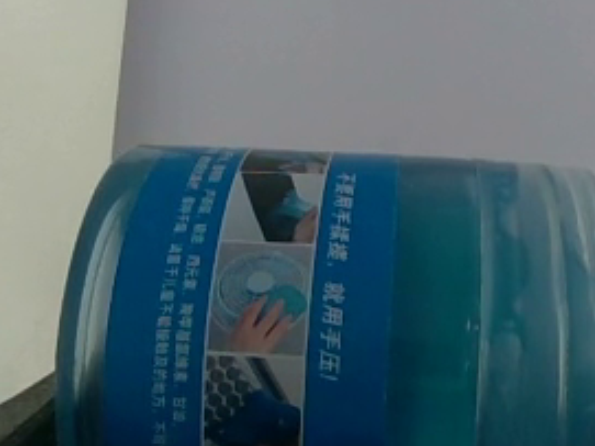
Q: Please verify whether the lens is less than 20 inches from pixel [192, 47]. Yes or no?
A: no
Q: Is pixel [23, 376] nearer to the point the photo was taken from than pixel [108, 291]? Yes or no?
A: no
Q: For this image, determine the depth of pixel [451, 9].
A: approx. 31.3 inches
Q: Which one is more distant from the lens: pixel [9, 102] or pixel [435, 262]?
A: pixel [9, 102]
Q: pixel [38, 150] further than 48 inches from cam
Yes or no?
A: no
